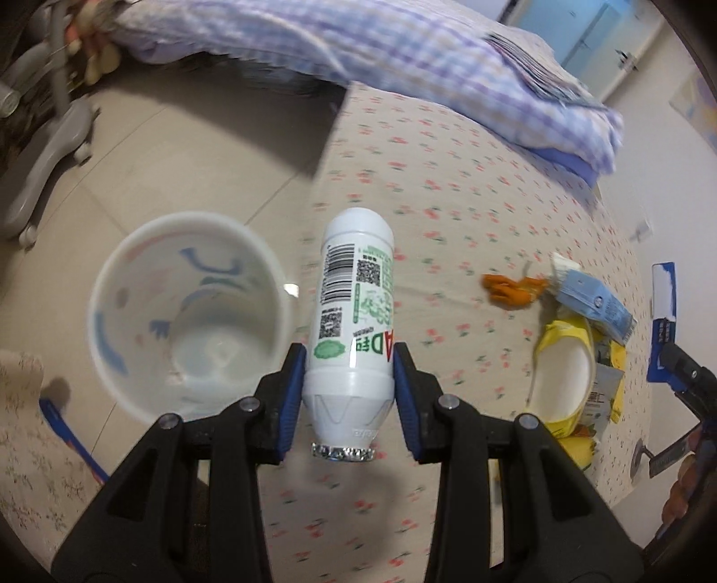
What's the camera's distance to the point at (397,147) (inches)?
About 11.2 inches.

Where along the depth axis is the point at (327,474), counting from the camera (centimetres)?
About 16.0 centimetres.

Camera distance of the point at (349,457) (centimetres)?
About 8.7 centimetres.

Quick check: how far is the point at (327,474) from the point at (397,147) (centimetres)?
About 32.2 centimetres.

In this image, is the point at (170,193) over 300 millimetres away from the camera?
Yes.

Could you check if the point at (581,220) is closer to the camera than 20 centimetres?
No.

